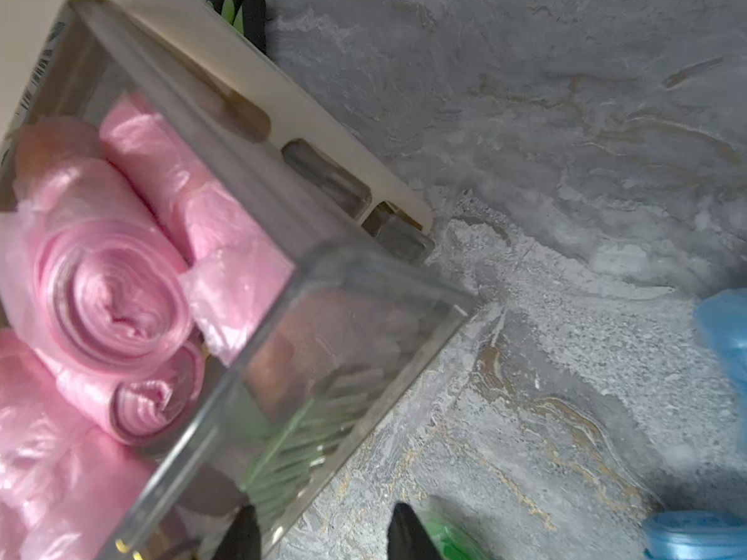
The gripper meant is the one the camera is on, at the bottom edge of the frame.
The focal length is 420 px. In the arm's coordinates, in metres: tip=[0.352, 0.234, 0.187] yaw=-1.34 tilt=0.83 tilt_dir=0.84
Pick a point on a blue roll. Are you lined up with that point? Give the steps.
Blue roll: pixel (711, 559)
Where the gripper would land if lowered straight down: (490, 437)
Error right in the image ≈ 0.087 m
Error up in the image ≈ -0.034 m
Image right, in the arm's axes = (cos(yaw), sin(yaw)) = (cos(-1.34), sin(-1.34)) = (0.229, -0.973)
Image up, in the arm's axes = (-sin(yaw), cos(yaw)) = (0.973, 0.229)
Move = error right · image right + error up · image up = 0.087 · (0.229, -0.973) + (-0.034) · (0.973, 0.229) = (-0.013, -0.092) m
New position = tip + move = (0.352, 0.234) + (-0.013, -0.092) = (0.339, 0.142) m
Distance to move = √((-0.013)² + (-0.092)²) = 0.093 m
Lined up (within 0.02 m)? 0.093 ≥ 0.02, so no
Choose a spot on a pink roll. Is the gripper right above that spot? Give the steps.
Pink roll: pixel (51, 483)
Where the gripper would land if lowered straight down: (490, 437)
Error right in the image ≈ -0.087 m
Error up in the image ≈ 0.001 m
Image right, in the arm's axes = (cos(yaw), sin(yaw)) = (cos(-1.34), sin(-1.34)) = (0.229, -0.973)
Image up, in the arm's axes = (-sin(yaw), cos(yaw)) = (0.973, 0.229)
Move = error right · image right + error up · image up = -0.087 · (0.229, -0.973) + 0.001 · (0.973, 0.229) = (-0.019, 0.085) m
New position = tip + move = (0.352, 0.234) + (-0.019, 0.085) = (0.333, 0.319) m
Distance to move = √((-0.019)² + 0.085²) = 0.087 m
Lined up (within 0.02 m)? 0.087 ≥ 0.02, so no
